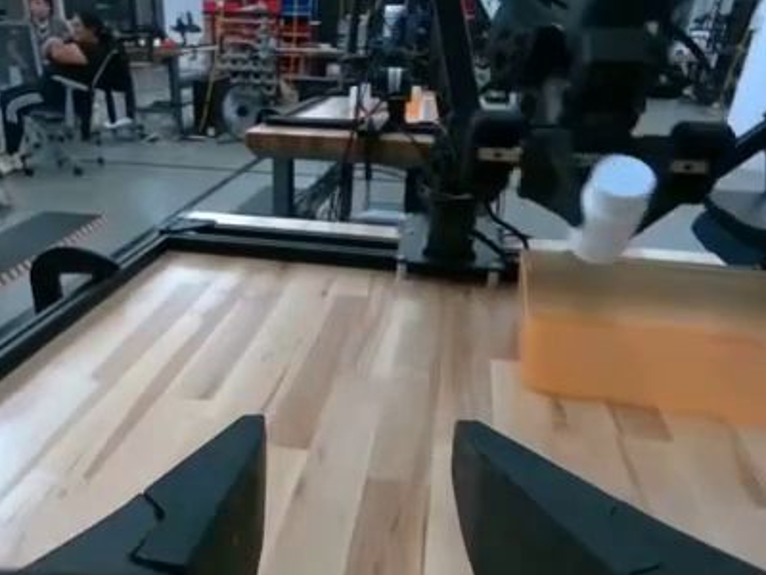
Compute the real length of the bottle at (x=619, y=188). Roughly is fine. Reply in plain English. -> Along its longest axis, the bottle at (x=619, y=188) measures 75 mm.
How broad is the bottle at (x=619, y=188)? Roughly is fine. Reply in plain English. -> The bottle at (x=619, y=188) is roughly 43 mm across.
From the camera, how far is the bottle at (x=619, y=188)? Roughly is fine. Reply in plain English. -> The depth of the bottle at (x=619, y=188) is 416 mm.
